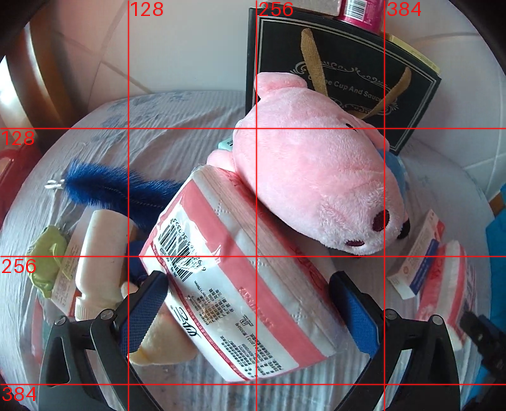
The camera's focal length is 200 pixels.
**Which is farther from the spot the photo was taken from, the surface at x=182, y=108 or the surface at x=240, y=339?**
the surface at x=182, y=108

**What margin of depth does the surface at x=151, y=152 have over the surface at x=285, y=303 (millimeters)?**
157 mm

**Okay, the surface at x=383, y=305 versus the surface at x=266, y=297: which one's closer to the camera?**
the surface at x=266, y=297

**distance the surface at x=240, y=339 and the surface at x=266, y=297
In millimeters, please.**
31 mm

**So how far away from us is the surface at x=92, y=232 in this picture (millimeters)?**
125 mm

